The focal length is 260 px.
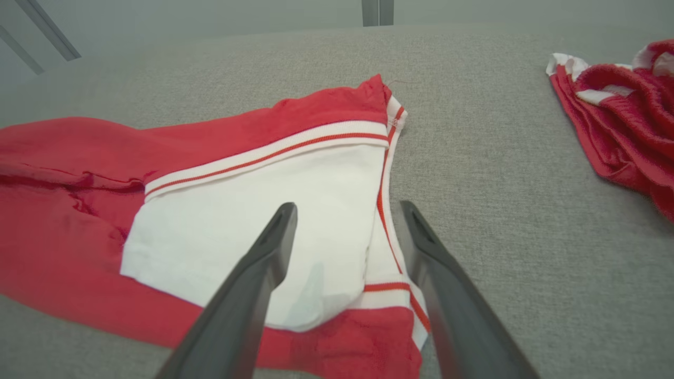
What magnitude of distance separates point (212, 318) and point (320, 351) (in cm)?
7.2

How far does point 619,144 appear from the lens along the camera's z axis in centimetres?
15.9

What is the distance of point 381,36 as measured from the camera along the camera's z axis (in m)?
0.314

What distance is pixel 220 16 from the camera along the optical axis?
2.189 ft

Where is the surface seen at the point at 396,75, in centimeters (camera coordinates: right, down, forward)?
(5.6, -10.6, 24.4)

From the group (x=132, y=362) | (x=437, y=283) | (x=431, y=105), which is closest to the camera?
(x=437, y=283)

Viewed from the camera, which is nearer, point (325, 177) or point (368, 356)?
point (368, 356)

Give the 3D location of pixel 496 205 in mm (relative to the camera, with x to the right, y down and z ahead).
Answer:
(95, 11, 153)

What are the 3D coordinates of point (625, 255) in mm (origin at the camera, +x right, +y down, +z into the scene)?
(152, 36, 130)

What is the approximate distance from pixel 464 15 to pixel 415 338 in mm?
690

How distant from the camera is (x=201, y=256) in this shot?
0.145 meters

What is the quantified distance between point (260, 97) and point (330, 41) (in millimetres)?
134

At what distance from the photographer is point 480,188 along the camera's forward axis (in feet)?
0.528

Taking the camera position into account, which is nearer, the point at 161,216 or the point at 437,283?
the point at 437,283

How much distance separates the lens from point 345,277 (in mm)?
130

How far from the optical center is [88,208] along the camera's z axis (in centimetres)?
18.5

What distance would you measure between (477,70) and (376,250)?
0.675 ft

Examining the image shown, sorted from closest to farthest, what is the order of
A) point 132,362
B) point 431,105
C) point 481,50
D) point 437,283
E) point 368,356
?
1. point 437,283
2. point 368,356
3. point 132,362
4. point 431,105
5. point 481,50

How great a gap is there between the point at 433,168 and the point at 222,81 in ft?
0.781

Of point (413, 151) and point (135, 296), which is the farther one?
point (413, 151)

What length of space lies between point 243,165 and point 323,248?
8.1cm

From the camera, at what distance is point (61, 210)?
0.178 metres

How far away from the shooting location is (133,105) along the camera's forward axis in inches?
10.80
